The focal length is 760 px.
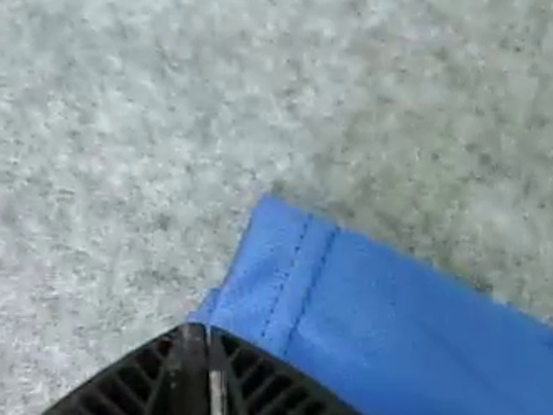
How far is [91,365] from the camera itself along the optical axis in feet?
0.58

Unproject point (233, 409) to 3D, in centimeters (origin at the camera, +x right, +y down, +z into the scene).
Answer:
(-0.6, 2.9, 10.9)

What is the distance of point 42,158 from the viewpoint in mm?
162

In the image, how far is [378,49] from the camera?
162 mm

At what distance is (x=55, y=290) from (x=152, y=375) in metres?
0.06

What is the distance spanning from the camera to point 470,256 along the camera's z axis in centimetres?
18.0

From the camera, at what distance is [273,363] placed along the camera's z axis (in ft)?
0.38

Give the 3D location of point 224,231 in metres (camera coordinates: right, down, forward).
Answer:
(-0.012, 0.006, 0.172)

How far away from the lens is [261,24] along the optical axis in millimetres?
159

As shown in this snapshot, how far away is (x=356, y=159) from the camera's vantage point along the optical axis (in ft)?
0.56

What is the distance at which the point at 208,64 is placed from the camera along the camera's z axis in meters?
0.16

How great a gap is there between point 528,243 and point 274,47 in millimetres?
75

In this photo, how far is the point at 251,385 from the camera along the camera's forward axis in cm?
11.3

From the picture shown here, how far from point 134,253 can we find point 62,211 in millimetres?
18

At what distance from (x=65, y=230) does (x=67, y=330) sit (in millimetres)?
25

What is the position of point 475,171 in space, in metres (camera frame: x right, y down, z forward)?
(0.044, -0.008, 0.173)

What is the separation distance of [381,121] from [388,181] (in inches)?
0.55

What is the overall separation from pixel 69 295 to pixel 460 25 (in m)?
0.10
